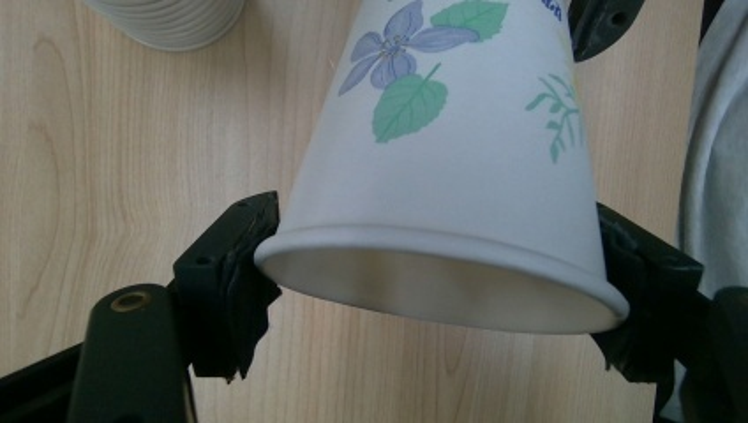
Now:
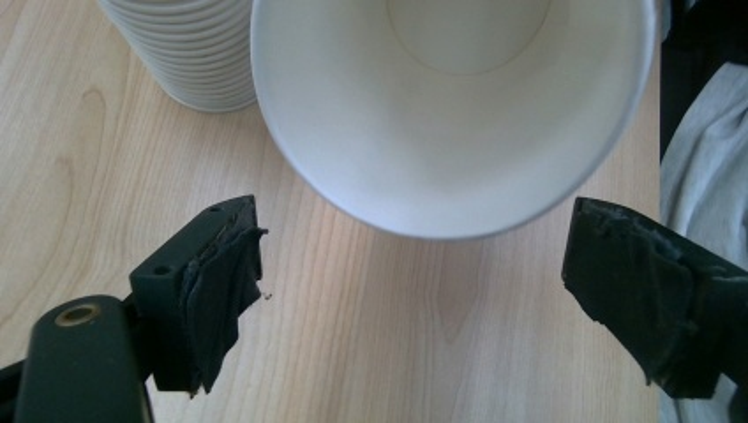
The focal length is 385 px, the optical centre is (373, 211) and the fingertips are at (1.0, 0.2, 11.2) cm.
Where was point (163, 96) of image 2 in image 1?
[122, 38]
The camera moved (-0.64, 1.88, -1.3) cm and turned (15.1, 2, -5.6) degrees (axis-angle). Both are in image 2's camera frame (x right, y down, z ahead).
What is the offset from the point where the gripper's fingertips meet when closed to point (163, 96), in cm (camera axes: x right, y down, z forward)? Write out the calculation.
In image 1: (122, 38)
Lens distortion: small
Without the rotation = (122, 38) rotated by (-15.1, -2, 5.6) degrees = (137, 125)
Disparity in y = 125 - 96 = 29 px
Pixels from centre = 125 - 211 = -86 px
Depth = (focal length * move down - pixels from centre * move ahead) / disparity = (385 * 1.88 - (-86) * (-1.3)) / 29 = (723.8 - 111.8) / 29 = 612 / 29 = 21.1 cm
Right of the camera ≈ -11.7 cm
Down from the camera ≈ -6.4 cm
Offset = (right, down, depth) - fingertips = (-11.7, -6.4, 21.1) - (1.0, 0.2, 11.2) = (-12.7, -6.6, 9.9) cm
Would closing now pinch that exact spot? no
